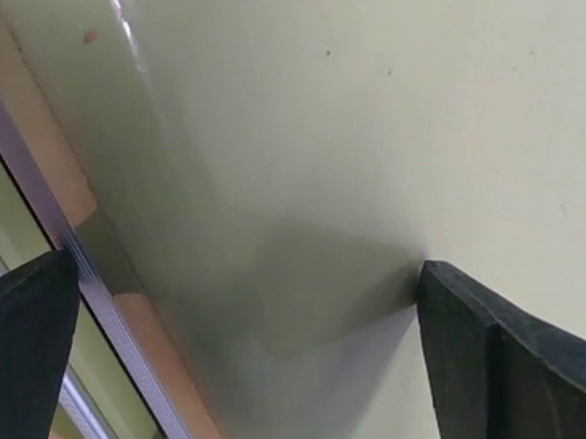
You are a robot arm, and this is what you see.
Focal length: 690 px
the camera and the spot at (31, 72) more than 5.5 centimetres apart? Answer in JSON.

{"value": true}

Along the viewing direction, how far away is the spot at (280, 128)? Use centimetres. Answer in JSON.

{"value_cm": 10.9}

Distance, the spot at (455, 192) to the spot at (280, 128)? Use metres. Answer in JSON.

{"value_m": 0.052}

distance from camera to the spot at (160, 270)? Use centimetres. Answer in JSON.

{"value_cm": 10.4}

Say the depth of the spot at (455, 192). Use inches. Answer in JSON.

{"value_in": 5.7}

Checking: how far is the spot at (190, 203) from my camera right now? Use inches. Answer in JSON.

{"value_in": 4.0}

